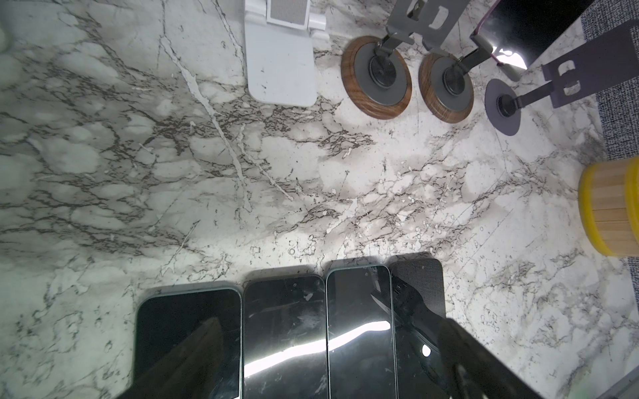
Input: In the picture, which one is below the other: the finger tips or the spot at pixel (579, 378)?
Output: the spot at pixel (579, 378)
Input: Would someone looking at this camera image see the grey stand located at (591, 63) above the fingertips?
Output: yes
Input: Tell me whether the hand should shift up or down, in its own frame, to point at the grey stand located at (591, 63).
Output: up
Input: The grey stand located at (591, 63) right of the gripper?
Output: yes
